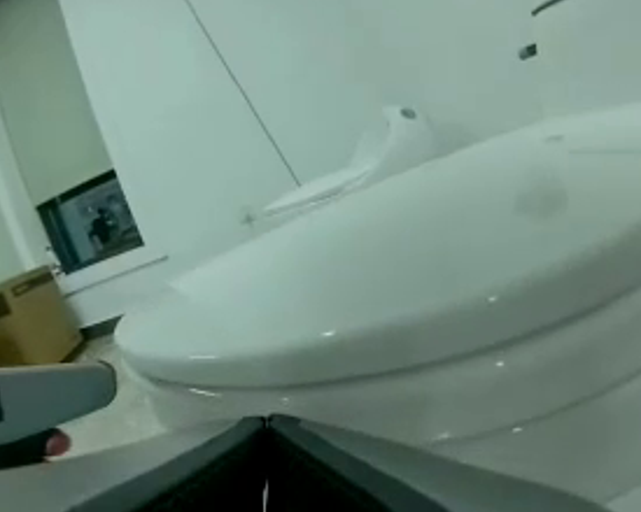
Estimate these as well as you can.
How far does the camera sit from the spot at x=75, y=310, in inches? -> 74.1 inches
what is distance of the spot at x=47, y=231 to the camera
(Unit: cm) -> 187.5 centimeters
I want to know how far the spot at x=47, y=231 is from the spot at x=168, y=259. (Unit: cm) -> 92.2 centimeters
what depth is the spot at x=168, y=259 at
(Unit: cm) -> 187.9 centimeters
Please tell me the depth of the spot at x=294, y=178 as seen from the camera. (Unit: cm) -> 185.5 centimeters
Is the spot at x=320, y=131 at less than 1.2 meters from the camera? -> no
